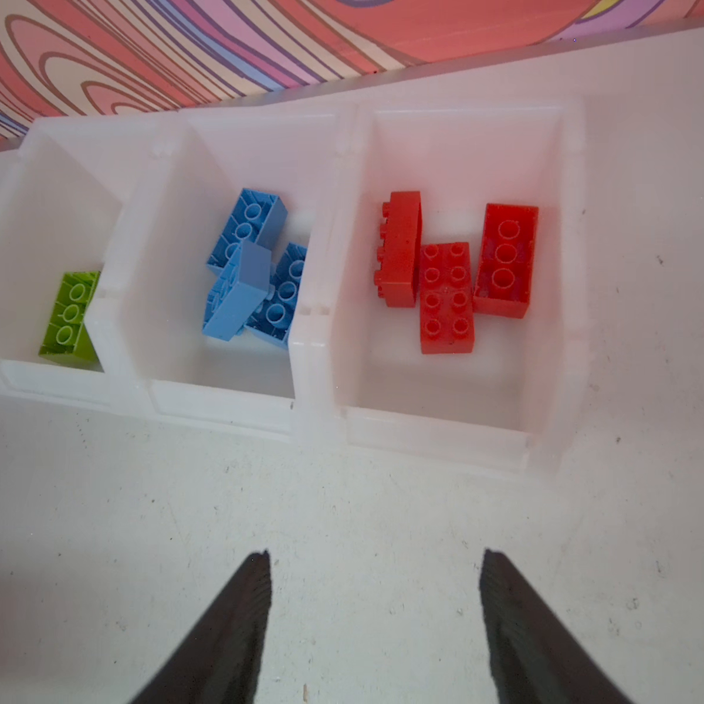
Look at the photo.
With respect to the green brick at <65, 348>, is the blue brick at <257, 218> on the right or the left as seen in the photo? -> right
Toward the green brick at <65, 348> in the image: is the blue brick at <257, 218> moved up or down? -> down
